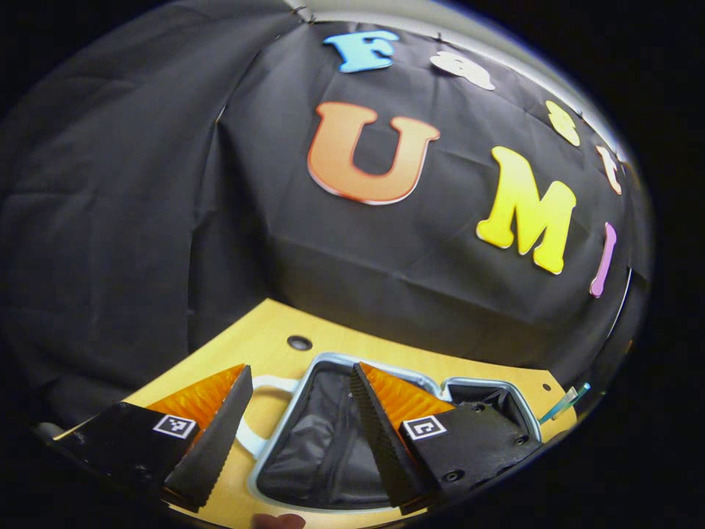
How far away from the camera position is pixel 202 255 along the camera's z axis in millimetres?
484

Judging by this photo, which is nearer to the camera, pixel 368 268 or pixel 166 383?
pixel 166 383

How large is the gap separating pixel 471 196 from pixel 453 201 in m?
0.050

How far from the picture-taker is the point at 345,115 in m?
0.443

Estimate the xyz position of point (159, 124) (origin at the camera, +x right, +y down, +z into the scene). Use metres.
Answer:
(-0.395, -0.359, 0.280)

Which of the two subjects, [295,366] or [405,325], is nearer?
[295,366]

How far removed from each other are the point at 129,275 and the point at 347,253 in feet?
1.657

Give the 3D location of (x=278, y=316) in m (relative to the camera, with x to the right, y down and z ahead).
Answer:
(-0.147, 0.120, 0.442)

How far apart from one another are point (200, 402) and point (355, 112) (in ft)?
2.007

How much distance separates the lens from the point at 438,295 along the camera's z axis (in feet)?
1.632

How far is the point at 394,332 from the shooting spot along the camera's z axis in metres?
0.525

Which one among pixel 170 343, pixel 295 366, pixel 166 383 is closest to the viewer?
pixel 166 383

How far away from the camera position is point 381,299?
0.510m

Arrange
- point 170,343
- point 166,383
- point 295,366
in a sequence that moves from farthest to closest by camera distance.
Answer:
point 170,343, point 295,366, point 166,383

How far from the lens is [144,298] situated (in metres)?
0.377

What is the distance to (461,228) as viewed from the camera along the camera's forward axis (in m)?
0.470

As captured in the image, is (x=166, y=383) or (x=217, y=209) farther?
(x=217, y=209)

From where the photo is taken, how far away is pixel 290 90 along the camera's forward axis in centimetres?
42.3

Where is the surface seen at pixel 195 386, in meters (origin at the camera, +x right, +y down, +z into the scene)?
(-0.076, 0.072, 0.083)

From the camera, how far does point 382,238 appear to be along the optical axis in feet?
1.592

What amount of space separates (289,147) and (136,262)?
18.30 inches

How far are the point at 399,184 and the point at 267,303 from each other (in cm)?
41.0

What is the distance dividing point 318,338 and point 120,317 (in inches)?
18.96
